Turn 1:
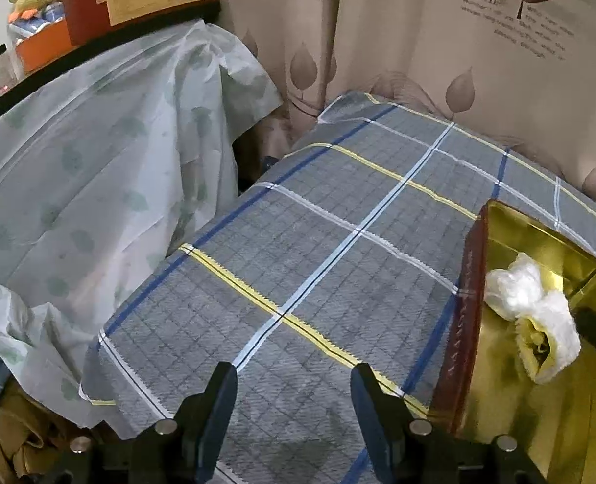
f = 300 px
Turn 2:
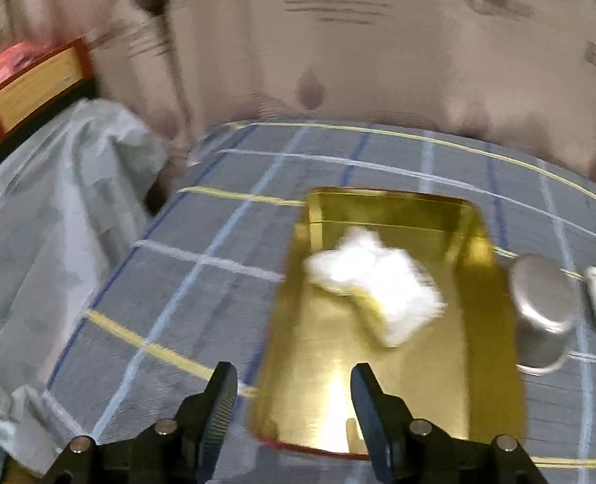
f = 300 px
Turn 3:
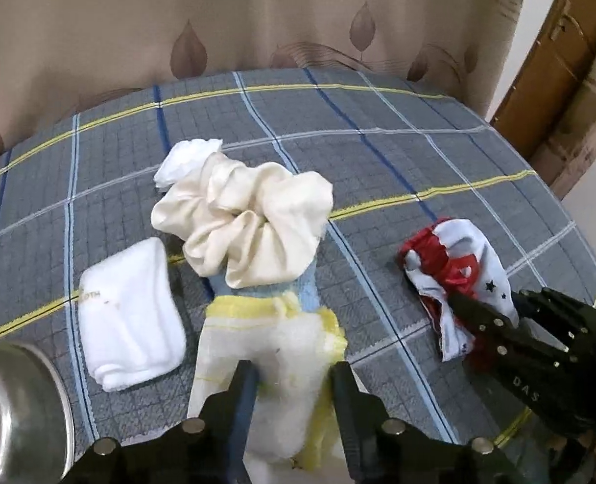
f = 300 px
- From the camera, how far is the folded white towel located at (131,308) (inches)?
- 5.7 inches
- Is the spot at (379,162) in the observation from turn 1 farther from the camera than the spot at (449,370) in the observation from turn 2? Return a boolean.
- True
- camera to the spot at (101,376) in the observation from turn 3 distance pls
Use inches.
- 4.8 inches
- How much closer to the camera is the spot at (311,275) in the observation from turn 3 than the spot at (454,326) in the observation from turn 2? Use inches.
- 2.1 inches
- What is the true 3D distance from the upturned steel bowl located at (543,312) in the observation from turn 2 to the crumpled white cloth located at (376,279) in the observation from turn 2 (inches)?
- 6.0 inches
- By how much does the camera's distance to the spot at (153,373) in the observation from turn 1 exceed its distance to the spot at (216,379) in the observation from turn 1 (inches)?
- 3.3 inches
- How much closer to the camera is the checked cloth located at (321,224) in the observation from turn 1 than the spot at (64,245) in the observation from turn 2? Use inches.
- 11.1 inches
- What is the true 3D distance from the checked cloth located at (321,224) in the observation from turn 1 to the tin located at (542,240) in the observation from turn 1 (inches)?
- 9.1 inches
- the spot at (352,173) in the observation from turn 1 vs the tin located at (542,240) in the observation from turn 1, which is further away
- The spot at (352,173) in the observation from turn 1
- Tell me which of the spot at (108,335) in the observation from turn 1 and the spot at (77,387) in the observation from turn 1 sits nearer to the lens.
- The spot at (108,335) in the observation from turn 1
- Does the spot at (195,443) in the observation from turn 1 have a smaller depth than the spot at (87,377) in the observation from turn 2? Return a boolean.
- True
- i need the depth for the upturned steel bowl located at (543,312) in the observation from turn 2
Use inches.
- 7.3 inches
